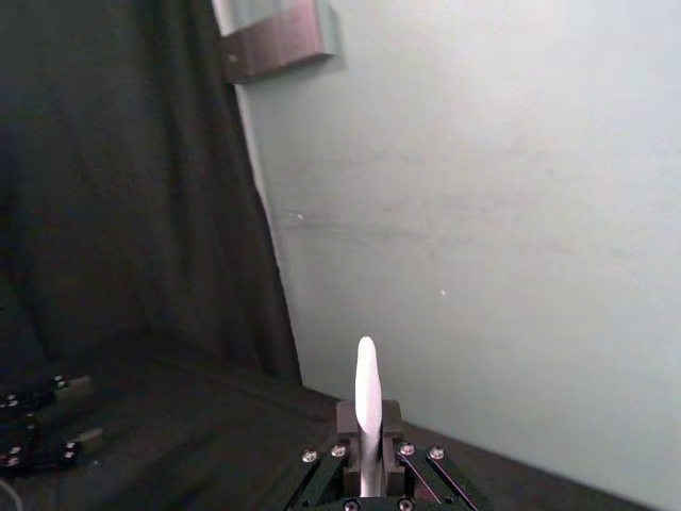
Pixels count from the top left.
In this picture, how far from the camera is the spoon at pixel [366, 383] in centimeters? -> 14.9cm
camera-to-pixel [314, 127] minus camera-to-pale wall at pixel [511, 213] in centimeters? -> 15.2cm
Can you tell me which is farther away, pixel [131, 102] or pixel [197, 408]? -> pixel [131, 102]
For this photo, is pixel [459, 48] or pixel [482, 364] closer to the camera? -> pixel [459, 48]
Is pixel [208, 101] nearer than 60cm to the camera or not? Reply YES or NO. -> NO
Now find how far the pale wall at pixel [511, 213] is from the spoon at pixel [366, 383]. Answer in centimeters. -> 55.4cm
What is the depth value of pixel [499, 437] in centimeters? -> 81.5cm
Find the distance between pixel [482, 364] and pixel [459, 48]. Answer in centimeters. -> 53.7cm
